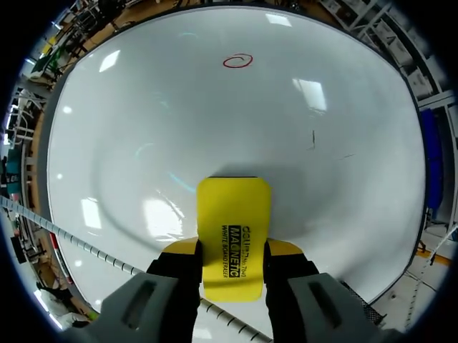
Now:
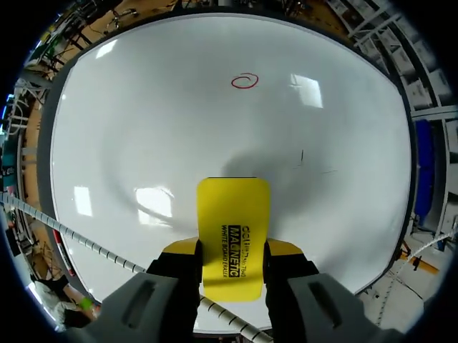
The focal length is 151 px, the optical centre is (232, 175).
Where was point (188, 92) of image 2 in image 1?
[177, 76]
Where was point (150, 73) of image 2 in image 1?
[140, 65]
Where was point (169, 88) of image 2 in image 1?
[157, 76]
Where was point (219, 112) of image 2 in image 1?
[211, 92]
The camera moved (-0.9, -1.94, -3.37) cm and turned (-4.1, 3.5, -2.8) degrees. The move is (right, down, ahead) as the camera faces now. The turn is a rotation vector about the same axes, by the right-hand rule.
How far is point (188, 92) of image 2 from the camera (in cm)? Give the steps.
Match in image 1: (177, 76)
Lens distortion: too large to triangulate
Estimated depth ≈ 14.6 cm
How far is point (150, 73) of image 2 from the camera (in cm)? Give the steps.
Match in image 1: (140, 65)
Lens distortion: too large to triangulate
Estimated depth ≈ 13.9 cm
